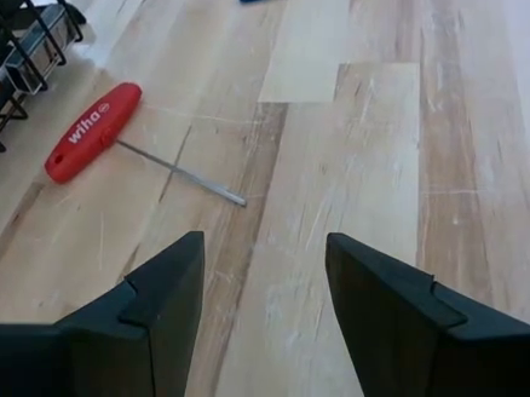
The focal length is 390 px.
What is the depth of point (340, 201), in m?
0.183
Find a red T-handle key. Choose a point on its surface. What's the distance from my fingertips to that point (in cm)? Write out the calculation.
Where the fingertips would meet: pixel (265, 251), depth ≈ 11.0 cm
Red T-handle key: pixel (98, 132), depth ≈ 23.4 cm
Ahead = object depth - fingertip depth = 23.4 - 11.0 = 12.4 cm
Right of the fingertips ≈ -8.8 cm
Down from the fingertips ≈ -4.9 cm
Total distance = √(ahead² + right² + down²) = √(12.4² + (-8.8)² + (-4.9)²) = 16.0 cm
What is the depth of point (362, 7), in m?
0.257
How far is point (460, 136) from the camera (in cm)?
18.6
